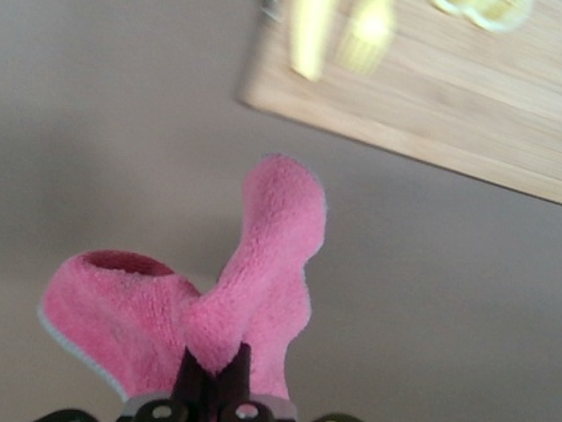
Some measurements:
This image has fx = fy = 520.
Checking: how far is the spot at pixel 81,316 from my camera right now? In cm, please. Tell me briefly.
That's 17.7 cm.
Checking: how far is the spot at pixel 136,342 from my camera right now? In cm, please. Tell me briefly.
That's 16.4 cm.
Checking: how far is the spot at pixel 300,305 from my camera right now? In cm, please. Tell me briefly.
That's 16.7 cm.
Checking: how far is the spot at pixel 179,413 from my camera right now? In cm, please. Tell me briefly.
That's 11.7 cm.
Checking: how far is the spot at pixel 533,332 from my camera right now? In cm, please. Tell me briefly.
That's 52.2 cm.
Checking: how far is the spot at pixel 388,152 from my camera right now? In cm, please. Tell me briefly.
That's 43.3 cm.
